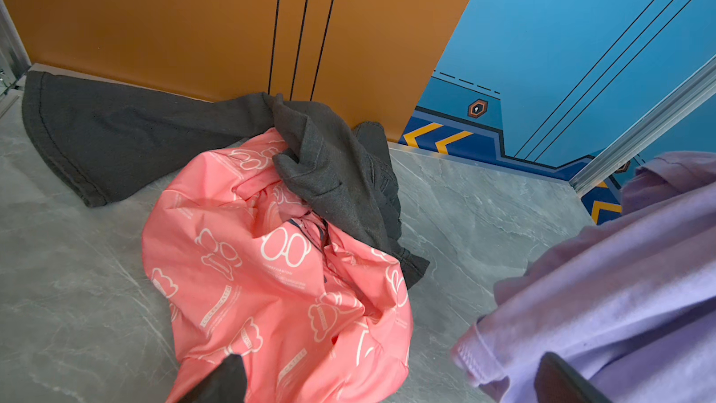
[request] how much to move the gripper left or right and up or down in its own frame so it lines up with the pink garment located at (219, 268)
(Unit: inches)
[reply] 6.1 in left and 3.3 in down
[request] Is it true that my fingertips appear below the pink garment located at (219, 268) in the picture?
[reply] yes
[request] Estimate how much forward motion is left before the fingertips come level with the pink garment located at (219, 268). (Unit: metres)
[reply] approximately 0.155 m
